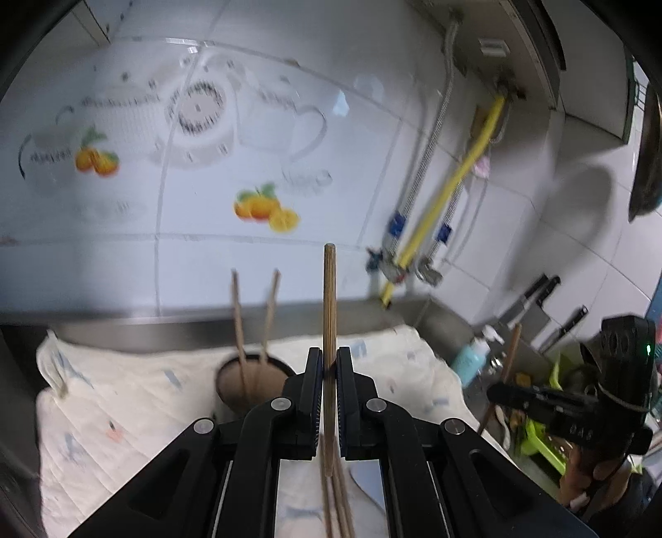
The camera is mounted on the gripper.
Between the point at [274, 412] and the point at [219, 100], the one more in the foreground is the point at [274, 412].
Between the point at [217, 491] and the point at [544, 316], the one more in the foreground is the point at [217, 491].
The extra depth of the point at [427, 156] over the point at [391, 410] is 28.8 cm.
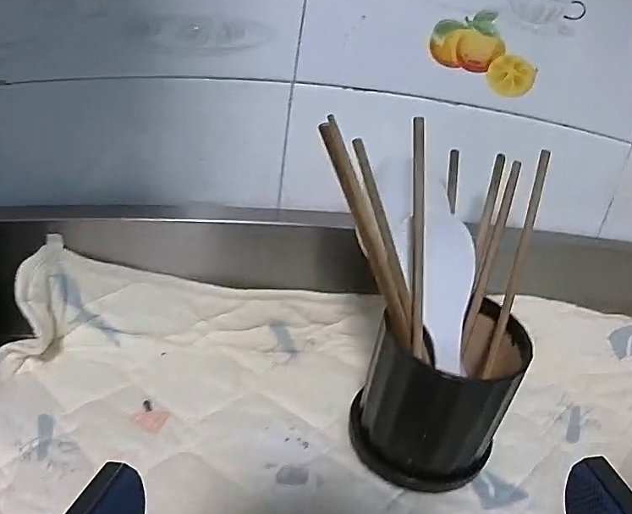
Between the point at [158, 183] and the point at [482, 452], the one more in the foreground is the point at [482, 452].
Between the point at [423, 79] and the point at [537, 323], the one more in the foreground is the point at [423, 79].
